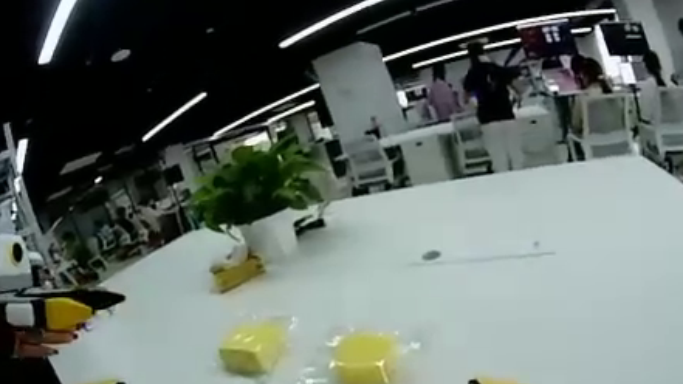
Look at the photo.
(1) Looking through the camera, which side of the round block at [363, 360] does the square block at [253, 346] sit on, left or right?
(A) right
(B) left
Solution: (B) left
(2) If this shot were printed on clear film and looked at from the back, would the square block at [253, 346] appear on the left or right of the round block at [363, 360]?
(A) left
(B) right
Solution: (B) right
